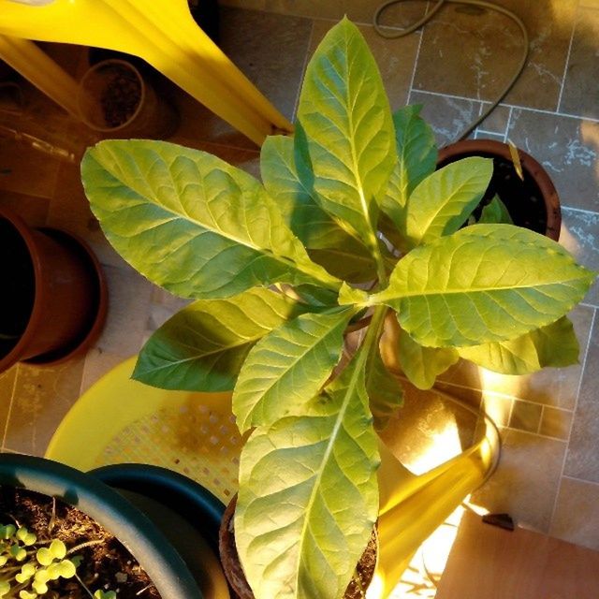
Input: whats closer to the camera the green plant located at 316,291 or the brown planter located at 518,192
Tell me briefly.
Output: the green plant
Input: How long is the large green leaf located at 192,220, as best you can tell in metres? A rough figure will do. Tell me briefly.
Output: Best guess, 0.3 metres.
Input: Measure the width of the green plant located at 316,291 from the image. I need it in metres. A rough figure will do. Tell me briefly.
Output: It's about 0.5 metres across.
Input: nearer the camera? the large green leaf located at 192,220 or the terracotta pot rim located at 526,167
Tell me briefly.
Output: The large green leaf, I think.
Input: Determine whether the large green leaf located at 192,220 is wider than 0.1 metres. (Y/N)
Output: Y
